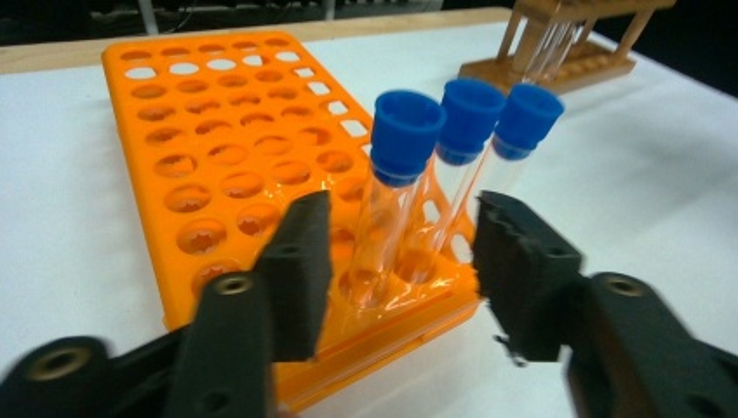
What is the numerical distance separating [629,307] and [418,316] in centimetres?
8.0

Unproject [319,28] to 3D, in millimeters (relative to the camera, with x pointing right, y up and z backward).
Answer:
(-62, 226, -472)

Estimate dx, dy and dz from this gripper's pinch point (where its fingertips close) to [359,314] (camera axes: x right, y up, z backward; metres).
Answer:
(-0.013, -0.028, -0.016)

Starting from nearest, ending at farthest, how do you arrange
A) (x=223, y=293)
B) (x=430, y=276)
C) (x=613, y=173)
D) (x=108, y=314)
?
(x=223, y=293)
(x=430, y=276)
(x=108, y=314)
(x=613, y=173)

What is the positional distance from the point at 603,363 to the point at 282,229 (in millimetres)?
65

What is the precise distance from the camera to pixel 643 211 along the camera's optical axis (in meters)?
0.272

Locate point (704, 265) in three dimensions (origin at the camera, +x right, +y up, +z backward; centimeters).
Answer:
(21.6, -3.6, -24.2)

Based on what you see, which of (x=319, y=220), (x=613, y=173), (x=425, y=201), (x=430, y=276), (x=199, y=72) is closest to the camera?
(x=319, y=220)

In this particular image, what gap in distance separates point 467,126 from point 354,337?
75 mm

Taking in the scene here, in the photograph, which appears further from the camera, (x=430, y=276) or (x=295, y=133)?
(x=295, y=133)

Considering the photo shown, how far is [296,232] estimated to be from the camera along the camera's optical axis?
8.1 centimetres

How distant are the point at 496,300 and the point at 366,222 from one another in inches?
1.54

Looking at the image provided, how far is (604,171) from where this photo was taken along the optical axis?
0.989ft

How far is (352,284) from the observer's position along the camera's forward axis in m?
0.132

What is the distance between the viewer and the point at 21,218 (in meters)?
0.193

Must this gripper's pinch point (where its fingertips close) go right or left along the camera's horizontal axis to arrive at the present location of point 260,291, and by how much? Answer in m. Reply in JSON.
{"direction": "left", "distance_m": 0.029}

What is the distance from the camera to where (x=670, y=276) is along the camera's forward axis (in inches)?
9.10

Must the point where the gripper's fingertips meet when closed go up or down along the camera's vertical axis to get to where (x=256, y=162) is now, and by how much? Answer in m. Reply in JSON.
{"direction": "up", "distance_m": 0.029}

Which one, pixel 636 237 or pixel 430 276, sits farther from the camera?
pixel 636 237

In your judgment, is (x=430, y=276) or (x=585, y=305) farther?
(x=430, y=276)

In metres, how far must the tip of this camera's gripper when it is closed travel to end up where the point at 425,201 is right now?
0.017

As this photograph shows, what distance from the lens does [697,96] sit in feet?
1.441

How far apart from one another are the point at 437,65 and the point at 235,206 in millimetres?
312

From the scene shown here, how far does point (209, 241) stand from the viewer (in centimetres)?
14.5

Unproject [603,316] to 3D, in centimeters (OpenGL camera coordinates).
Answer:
(3.9, -1.8, -6.2)

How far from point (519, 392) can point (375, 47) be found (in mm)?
355

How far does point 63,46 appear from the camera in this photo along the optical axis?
35.7cm
